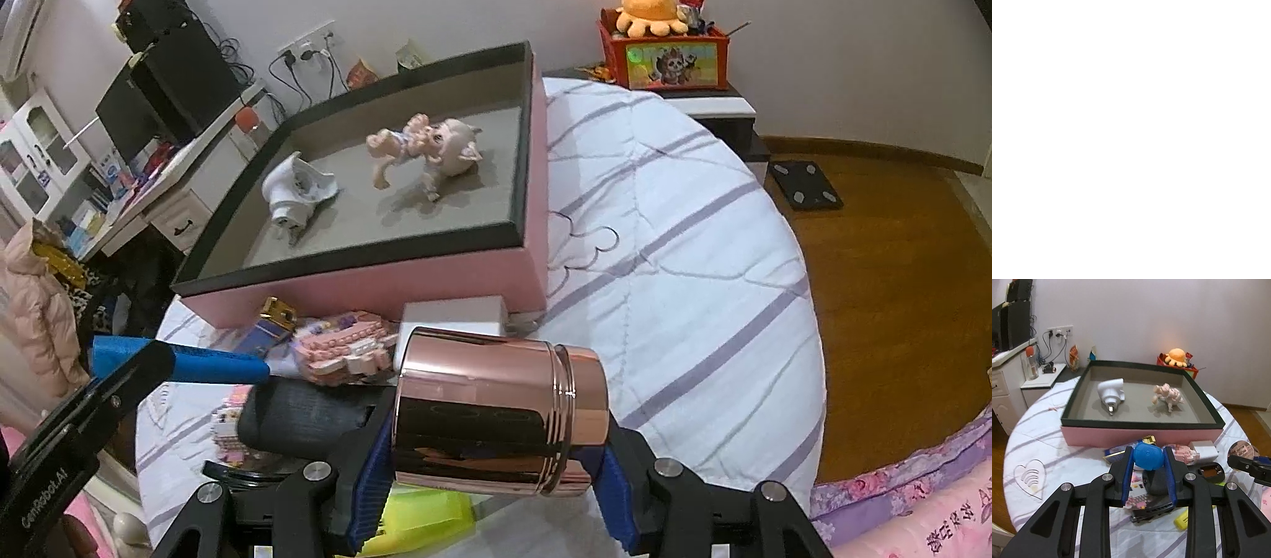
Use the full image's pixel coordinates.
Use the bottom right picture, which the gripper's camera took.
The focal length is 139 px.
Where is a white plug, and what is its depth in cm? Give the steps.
Location: (1112, 395)
Edges: (1109, 380), (1113, 412)
Size in the image = √((1113 − 1109)² + (412 − 380)²) = 32 px
Physical size ≈ 6.6 cm
Distance from the camera = focal length × physical size ÷ size in the image = 139 × 6.6 ÷ 32 = 28.7 cm
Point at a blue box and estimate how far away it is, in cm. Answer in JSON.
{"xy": [1116, 452], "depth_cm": 19.0}
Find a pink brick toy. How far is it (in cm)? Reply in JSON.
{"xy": [1184, 452], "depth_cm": 19.9}
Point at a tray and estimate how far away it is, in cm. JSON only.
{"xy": [1141, 434], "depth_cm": 20.5}
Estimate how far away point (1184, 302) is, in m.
0.861
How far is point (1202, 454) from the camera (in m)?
0.214
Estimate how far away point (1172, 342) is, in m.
1.109
